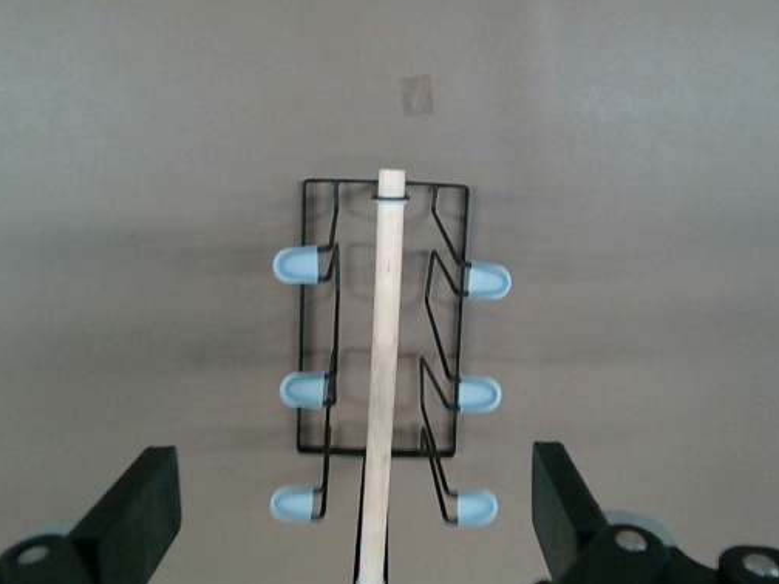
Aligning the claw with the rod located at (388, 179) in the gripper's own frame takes 0.006 metres right and 0.075 metres up.
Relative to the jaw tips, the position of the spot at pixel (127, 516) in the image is lower.
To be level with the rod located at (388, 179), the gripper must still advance 0.145 metres.
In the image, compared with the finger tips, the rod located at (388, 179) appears higher.
